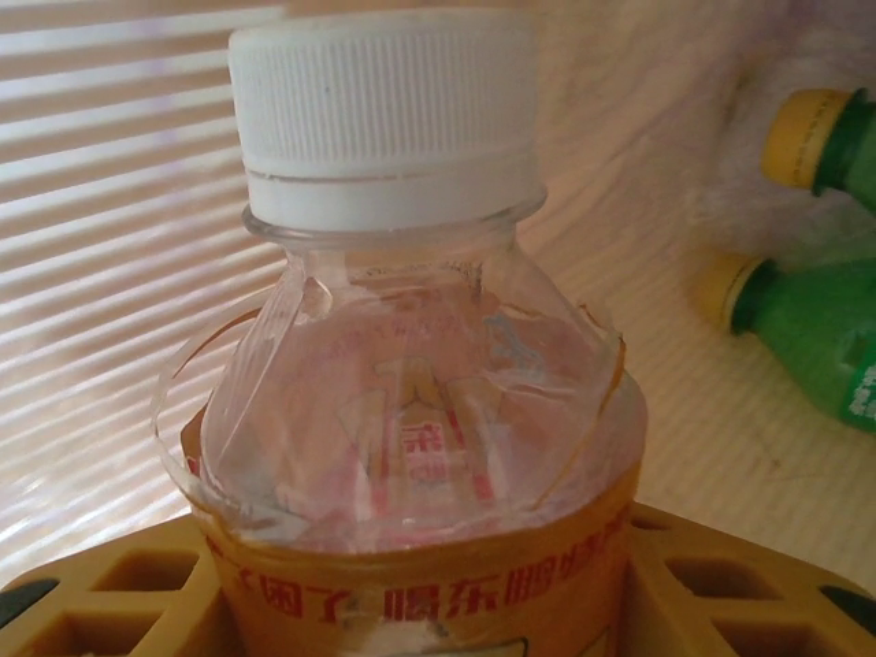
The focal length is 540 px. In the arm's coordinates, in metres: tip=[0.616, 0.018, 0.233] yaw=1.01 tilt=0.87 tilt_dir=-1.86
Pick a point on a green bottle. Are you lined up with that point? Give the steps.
Green bottle: at (819, 147)
Spot straight below the gripper: (857, 192)
Gap right in the image ≈ -0.009 m
Gap up in the image ≈ 0.024 m
Image right, in the arm's axes = (cos(yaw), sin(yaw)) = (cos(1.01), sin(1.01)) = (0.532, 0.847)
Image up, in the arm's axes = (-sin(yaw), cos(yaw)) = (-0.847, 0.532)
Move = gap right · image right + gap up · image up = -0.009 · (0.532, 0.847) + 0.024 · (-0.847, 0.532) = (-0.025, 0.005) m
Target = tip + move = (0.616, 0.018) + (-0.025, 0.005) = (0.591, 0.023) m
Length of the move = √((-0.025)² + 0.005²) = 0.025 m
Lined up (within 0.02 m)? 0.025 ≥ 0.02, so no
